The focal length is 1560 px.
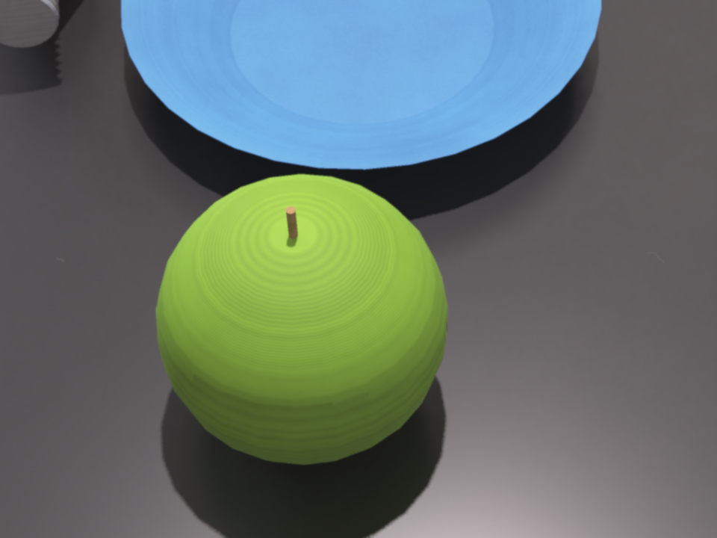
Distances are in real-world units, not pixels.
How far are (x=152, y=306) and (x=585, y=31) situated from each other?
171mm

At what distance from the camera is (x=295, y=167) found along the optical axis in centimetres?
52.1

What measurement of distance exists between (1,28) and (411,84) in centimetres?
14.0

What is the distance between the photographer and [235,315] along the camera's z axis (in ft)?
1.313

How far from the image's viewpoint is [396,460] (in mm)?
451

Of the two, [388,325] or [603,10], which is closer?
[388,325]

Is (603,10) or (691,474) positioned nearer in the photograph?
(691,474)

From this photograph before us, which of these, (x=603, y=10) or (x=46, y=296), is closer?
(x=46, y=296)

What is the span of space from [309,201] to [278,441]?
6.4cm

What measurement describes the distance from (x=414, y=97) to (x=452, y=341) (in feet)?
0.326

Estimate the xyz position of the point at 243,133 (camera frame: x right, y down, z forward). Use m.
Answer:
(-0.037, -0.044, 0.506)

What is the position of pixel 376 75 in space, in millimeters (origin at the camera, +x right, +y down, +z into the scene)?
(6, -67, 540)

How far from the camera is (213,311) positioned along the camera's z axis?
1.323ft

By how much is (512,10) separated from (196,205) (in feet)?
0.442

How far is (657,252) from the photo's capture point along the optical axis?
1.619 ft

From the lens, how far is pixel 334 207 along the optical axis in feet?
1.360

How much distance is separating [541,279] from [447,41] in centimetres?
10.6

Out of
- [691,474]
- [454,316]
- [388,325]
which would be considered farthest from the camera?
[454,316]

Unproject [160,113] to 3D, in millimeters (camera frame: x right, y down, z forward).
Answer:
(-68, -53, 538)

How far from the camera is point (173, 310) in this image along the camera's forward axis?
414 millimetres

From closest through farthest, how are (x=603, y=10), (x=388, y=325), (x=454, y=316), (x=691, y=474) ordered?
(x=388, y=325) → (x=691, y=474) → (x=454, y=316) → (x=603, y=10)

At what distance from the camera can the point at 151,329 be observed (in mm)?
482

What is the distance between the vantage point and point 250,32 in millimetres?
555
